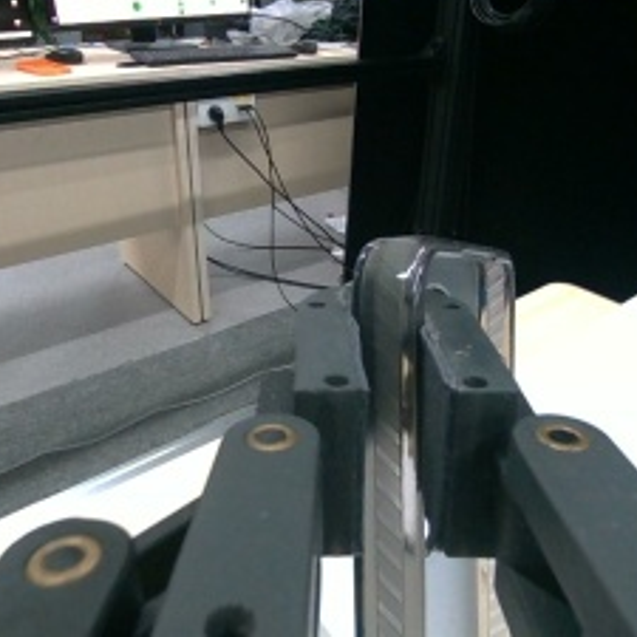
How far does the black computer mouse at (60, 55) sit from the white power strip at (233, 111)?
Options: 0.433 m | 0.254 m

0.433 m

